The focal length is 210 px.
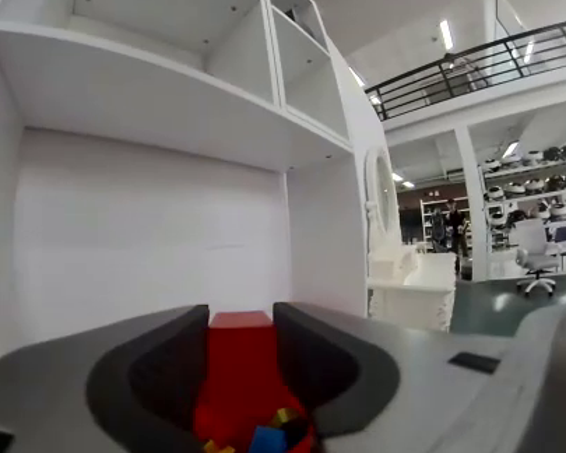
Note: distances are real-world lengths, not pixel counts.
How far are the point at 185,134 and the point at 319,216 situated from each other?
40.3 centimetres

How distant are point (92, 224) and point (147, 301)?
0.18 meters

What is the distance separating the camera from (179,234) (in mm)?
403

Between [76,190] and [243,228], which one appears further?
[243,228]

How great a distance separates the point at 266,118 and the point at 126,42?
38.8 cm

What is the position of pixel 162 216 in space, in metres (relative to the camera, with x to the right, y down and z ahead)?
(-0.237, -0.018, 0.375)

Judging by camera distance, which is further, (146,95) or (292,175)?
(292,175)

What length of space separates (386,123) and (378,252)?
2681 millimetres

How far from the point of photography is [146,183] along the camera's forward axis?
1.141 ft

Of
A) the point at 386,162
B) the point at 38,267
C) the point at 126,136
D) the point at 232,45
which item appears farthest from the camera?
the point at 386,162

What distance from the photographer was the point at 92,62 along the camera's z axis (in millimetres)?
122

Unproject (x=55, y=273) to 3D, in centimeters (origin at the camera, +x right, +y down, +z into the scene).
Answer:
(-36.1, 9.1, 21.8)

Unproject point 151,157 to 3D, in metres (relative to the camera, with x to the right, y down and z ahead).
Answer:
(-0.261, -0.139, 0.355)

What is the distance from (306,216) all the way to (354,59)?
149.14 inches

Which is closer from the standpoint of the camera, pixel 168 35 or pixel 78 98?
pixel 78 98

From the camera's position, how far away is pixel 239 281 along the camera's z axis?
0.52 metres

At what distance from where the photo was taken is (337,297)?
0.56 meters

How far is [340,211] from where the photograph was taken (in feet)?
1.82

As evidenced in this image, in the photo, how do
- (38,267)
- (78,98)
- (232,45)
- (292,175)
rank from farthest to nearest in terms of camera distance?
1. (292,175)
2. (232,45)
3. (38,267)
4. (78,98)

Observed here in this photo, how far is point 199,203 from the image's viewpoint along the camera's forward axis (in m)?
0.44

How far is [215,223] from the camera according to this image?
47.2 centimetres

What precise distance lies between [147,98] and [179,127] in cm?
9.5

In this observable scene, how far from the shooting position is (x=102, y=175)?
0.28 meters
